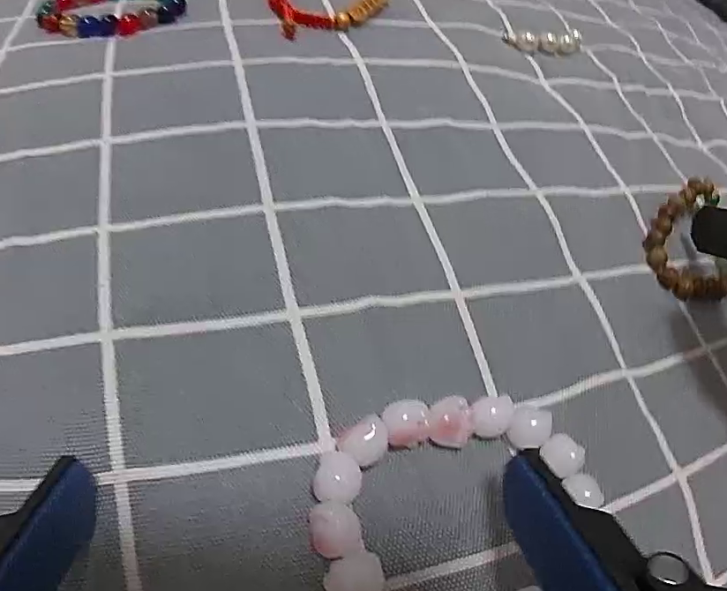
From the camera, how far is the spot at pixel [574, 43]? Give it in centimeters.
Roughly 26.6 centimeters from the viewpoint.
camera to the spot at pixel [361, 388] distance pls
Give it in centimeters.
Close to 13.6 centimeters.
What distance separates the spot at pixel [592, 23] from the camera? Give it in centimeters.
Approximately 29.6 centimeters.
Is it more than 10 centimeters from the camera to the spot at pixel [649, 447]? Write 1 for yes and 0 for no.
1
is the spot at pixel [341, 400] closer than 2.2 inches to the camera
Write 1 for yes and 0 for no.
0
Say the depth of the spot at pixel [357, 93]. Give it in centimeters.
Around 20.0 centimeters.
